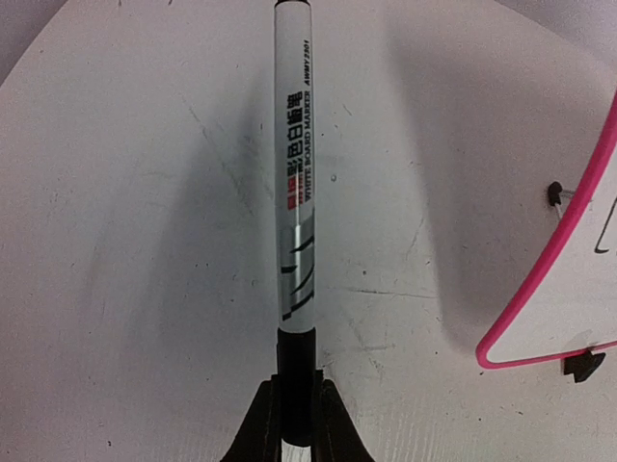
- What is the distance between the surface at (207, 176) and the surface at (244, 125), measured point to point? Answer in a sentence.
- The distance separating the surface at (207, 176) and the surface at (244, 125) is roughly 4.7 cm.
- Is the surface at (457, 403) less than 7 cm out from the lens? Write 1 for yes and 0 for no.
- 0
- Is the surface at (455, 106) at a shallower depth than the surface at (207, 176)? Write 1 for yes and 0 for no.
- 0
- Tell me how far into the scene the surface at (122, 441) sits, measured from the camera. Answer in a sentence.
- Relative to the camera, the surface at (122, 441) sits at a depth of 14.9 cm.
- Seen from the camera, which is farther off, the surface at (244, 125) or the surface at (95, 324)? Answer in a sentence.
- Of the surface at (244, 125) and the surface at (95, 324), the one with the larger depth is the surface at (244, 125).
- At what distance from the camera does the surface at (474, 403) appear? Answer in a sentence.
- The surface at (474, 403) is at a depth of 17.7 cm.
